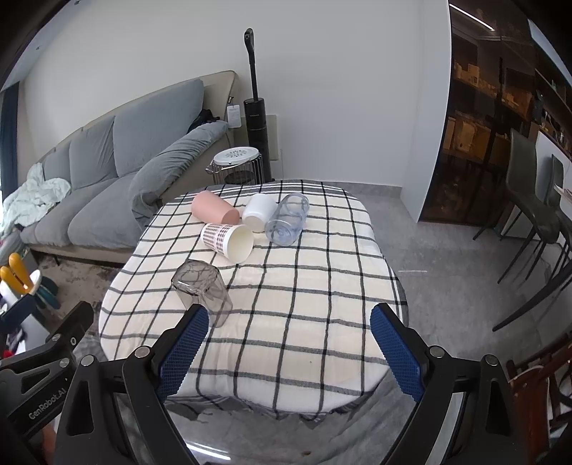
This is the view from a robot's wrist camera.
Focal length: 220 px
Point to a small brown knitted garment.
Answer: Not in this picture.
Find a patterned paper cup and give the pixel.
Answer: (228, 241)
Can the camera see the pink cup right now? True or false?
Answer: True.
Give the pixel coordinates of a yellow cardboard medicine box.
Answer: No yellow cardboard medicine box visible.
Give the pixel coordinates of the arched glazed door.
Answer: Not in frame.
